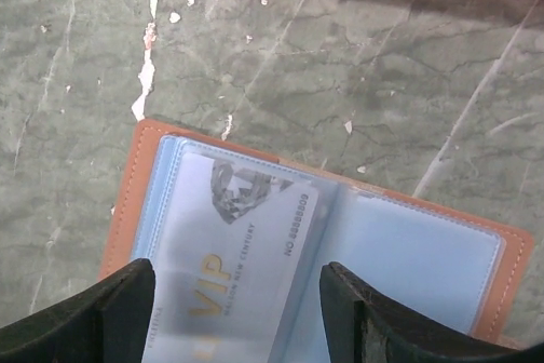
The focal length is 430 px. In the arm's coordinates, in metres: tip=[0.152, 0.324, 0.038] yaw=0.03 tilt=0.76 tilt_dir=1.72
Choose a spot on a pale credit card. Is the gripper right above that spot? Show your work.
Pale credit card: at (234, 225)
Where the gripper would land: (249, 258)
Gap right in the picture ≈ -0.006 m
Gap up in the picture ≈ 0.013 m
Picture right, in the arm's axes = (cos(yaw), sin(yaw)) = (cos(0.03), sin(0.03)) = (1.000, 0.030)
Picture up, in the arm's axes = (-sin(yaw), cos(yaw)) = (-0.030, 1.000)
Move = gap right × picture right + gap up × picture up = -0.006 × (1.000, 0.030) + 0.013 × (-0.030, 1.000) = (-0.006, 0.013) m
Goal = tip + move = (0.152, 0.324) + (-0.006, 0.013) = (0.146, 0.337) m
Length of the move = √((-0.006)² + 0.013²) = 0.014 m
Lined up (within 0.02 m)? 0.014 < 0.02, so yes
